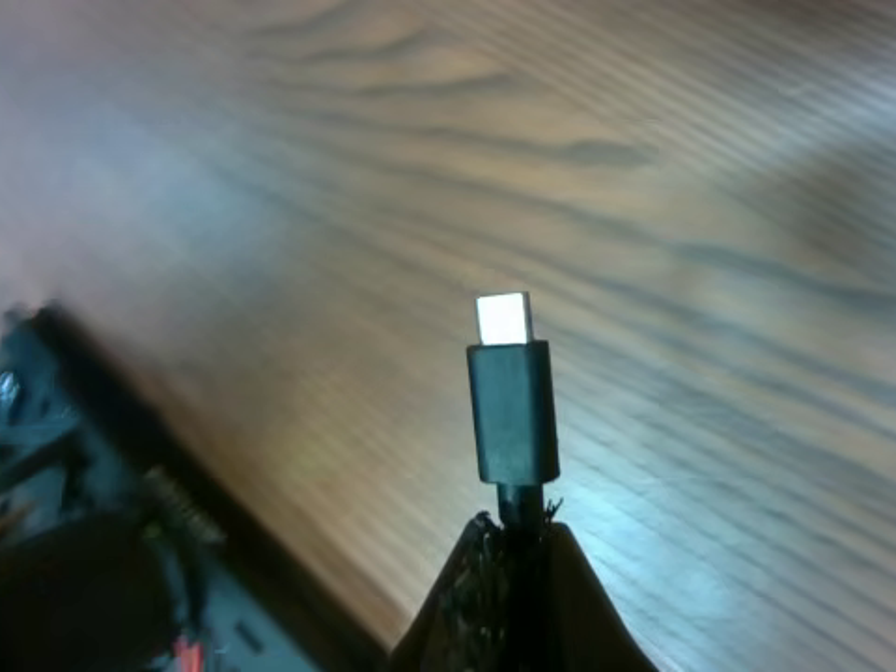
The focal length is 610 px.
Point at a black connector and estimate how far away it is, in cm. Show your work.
Position in the image: (508, 361)
Edge pixels: (502, 294), (525, 529)
Apparent size = √((525 − 502)² + (529 − 294)²) = 236 px
Real size ≈ 3.5 cm
Depth = focal length × real size / apparent size = 610 × 3.5 / 236 = 9.0 cm
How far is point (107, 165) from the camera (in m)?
0.268
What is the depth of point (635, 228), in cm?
16.4
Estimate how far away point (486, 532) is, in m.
0.085
